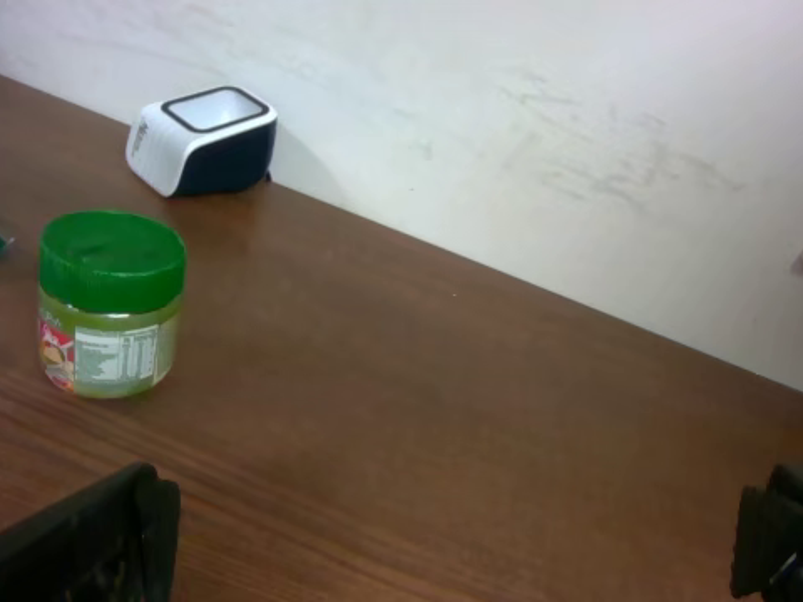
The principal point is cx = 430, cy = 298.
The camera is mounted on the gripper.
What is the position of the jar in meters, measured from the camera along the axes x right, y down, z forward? (-0.157, -0.023, 0.267)
